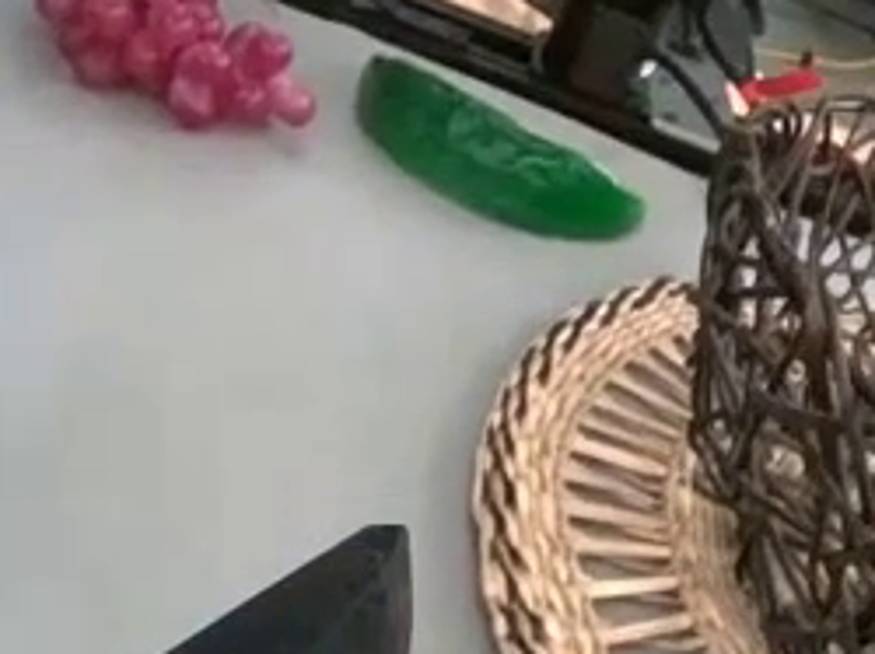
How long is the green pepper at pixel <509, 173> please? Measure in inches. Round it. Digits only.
5
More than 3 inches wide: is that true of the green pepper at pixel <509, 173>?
No.
